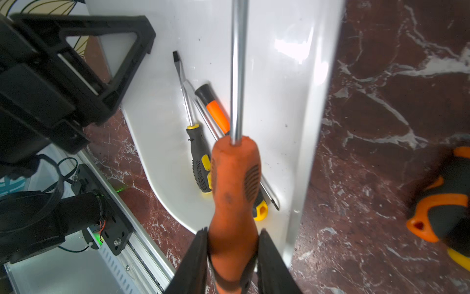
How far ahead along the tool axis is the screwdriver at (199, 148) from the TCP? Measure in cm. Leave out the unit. 11.5
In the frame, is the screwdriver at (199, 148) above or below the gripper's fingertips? above
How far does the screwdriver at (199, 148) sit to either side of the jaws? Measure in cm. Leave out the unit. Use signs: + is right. -4.0
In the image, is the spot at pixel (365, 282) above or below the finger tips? below
